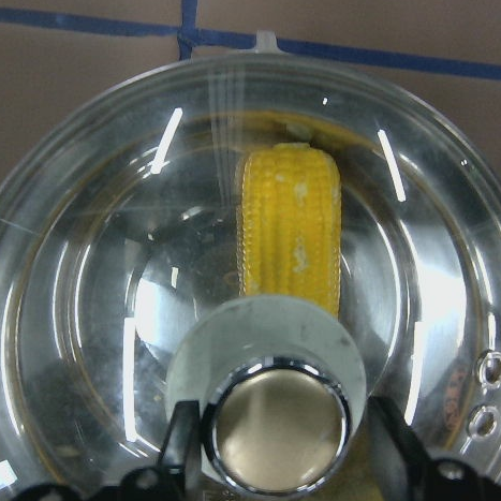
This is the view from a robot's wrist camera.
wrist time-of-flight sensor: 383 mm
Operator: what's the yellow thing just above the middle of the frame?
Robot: A piece of corn
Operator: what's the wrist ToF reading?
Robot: 383 mm
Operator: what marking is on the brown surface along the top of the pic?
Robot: Dark blue crossing lines
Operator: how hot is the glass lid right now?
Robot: Can't tell from a photo
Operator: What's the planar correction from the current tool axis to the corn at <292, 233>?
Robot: 9 mm to the right; 54 mm up
